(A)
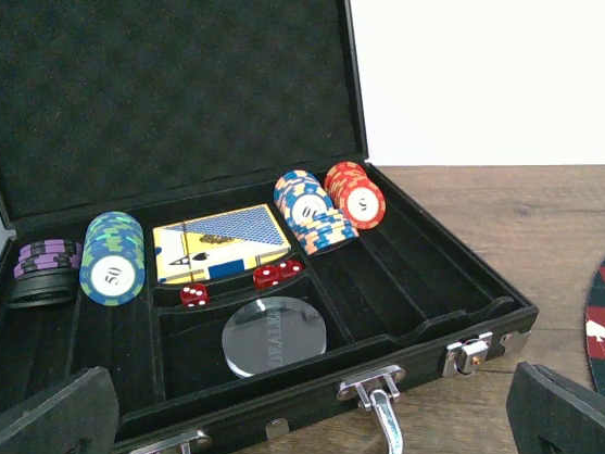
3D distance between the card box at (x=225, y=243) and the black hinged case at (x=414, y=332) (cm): 14.9
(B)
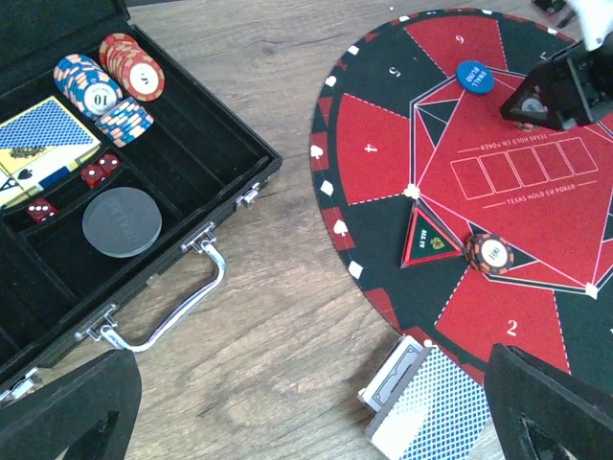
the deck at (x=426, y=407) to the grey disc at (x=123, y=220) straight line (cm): 27.9
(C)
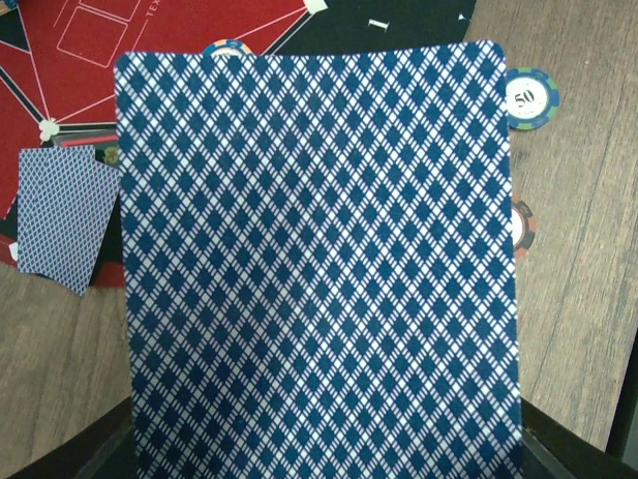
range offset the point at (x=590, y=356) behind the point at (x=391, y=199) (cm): 16.1
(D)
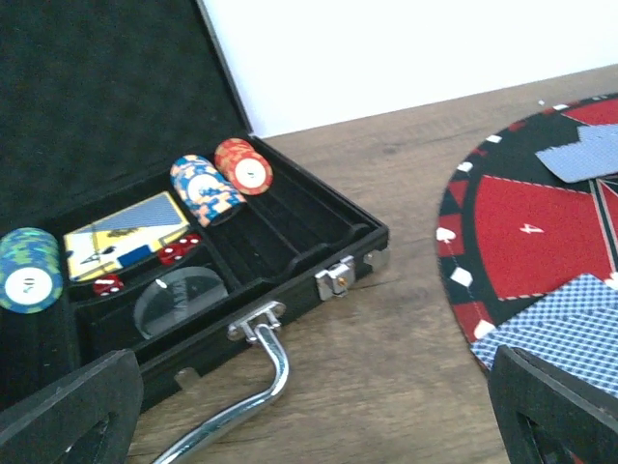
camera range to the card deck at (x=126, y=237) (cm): 29.6
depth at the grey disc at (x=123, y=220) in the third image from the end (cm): 30.9
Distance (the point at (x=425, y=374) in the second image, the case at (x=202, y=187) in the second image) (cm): 24.1
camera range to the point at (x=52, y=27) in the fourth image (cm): 29.6
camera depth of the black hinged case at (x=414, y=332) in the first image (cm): 21.1
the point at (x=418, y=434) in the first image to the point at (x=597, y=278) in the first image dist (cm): 17.8
